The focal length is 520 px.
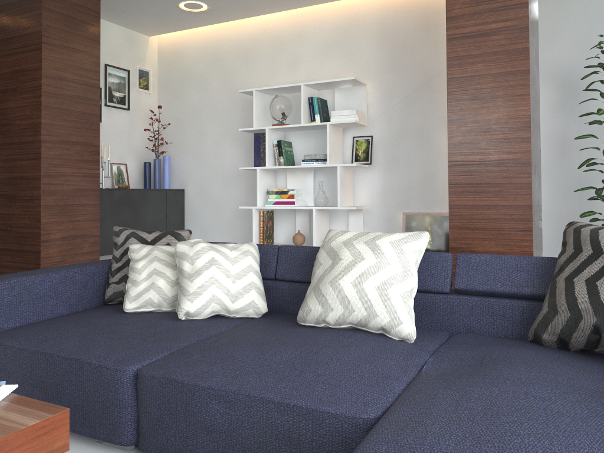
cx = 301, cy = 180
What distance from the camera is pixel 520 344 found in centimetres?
185

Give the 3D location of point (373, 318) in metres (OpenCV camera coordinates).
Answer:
(0.27, 0.52, 1.95)

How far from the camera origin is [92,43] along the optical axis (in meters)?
4.38

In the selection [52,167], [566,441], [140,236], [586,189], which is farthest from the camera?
[52,167]

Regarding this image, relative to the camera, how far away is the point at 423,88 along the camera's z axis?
14.2 ft

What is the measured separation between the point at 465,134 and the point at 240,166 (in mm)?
2638

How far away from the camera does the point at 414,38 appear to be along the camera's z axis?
173 inches

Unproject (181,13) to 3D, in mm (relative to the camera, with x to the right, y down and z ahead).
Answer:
(-1126, -1558, 4886)

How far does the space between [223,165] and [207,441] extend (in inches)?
152

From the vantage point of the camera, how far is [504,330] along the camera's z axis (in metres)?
1.99

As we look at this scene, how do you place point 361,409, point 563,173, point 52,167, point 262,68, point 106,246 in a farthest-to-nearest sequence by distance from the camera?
point 262,68 > point 106,246 > point 52,167 > point 563,173 > point 361,409

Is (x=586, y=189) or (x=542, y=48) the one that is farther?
(x=542, y=48)

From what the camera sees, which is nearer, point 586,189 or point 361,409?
point 361,409

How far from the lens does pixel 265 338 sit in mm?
1933

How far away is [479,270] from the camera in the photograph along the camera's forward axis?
2.11m

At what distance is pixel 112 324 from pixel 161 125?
3.77m

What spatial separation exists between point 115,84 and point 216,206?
156 centimetres

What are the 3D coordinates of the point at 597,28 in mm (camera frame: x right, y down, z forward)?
(2076, -1065, 3664)

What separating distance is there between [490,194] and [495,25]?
0.97 meters

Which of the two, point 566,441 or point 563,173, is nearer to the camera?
point 566,441

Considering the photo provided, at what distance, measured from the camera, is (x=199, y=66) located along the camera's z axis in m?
5.42

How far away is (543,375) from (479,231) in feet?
5.25

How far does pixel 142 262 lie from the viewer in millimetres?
2465
